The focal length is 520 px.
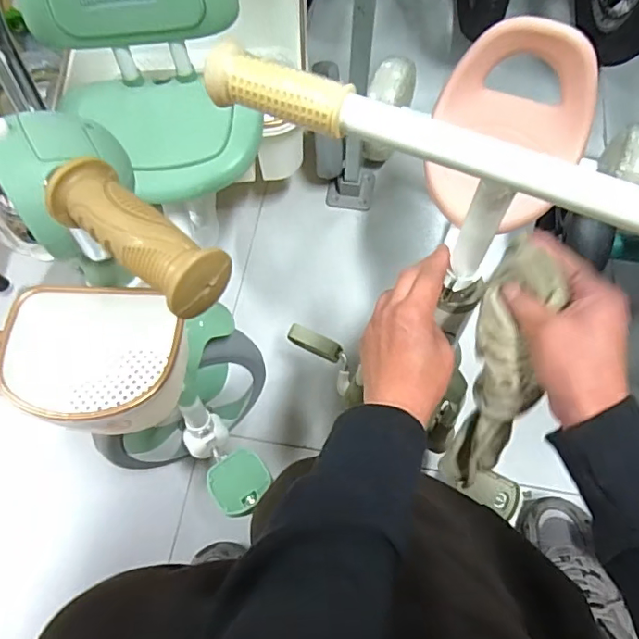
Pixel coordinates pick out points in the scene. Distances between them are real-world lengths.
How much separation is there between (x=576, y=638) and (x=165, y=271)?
0.502 m

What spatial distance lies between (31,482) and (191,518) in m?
0.380

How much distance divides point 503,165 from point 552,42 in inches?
15.00

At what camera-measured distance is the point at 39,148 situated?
13.21 inches

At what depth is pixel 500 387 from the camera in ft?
1.247

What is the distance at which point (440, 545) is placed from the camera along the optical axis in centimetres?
42.5

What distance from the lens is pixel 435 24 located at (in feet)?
3.556

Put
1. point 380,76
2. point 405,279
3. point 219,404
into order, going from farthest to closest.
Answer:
point 380,76 → point 219,404 → point 405,279

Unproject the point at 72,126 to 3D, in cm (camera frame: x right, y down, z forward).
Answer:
(-16.7, -13.0, 35.2)

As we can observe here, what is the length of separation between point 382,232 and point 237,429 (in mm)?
416

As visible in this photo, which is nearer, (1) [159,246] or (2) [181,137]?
(1) [159,246]

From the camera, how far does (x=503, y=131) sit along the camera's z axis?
2.045 feet

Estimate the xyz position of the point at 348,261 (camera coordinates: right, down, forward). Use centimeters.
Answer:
(4.9, -9.8, 88.4)

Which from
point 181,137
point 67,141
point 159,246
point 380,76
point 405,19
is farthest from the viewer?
point 405,19

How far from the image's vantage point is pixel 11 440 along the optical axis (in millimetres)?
910

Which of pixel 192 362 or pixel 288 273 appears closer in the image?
pixel 192 362

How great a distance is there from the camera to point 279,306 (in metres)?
0.844

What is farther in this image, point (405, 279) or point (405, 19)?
point (405, 19)

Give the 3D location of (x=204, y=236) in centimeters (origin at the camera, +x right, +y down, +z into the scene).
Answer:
(-17.2, -12.3, 77.7)

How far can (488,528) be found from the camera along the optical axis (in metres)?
0.487

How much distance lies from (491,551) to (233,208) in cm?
67.0

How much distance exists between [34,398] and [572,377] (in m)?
0.424

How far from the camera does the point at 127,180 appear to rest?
1.241 feet
